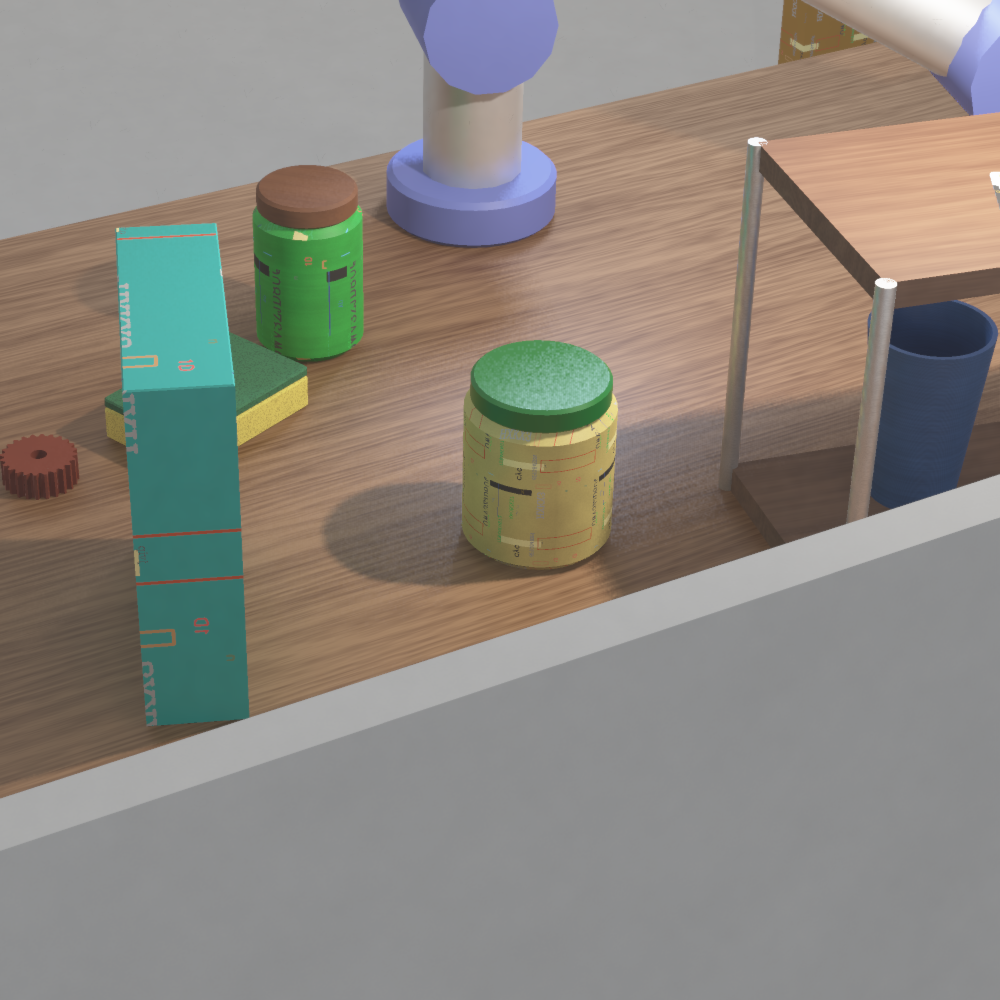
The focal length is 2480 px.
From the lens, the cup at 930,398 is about 4.6 feet away.
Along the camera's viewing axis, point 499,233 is 5.7 feet out.
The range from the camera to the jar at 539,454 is 4.5 feet.
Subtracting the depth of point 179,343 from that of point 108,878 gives -1.7 feet.
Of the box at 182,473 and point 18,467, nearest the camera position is the box at 182,473.
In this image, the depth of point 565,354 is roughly 4.6 feet.
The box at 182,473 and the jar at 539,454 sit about 0.8 feet from each other.
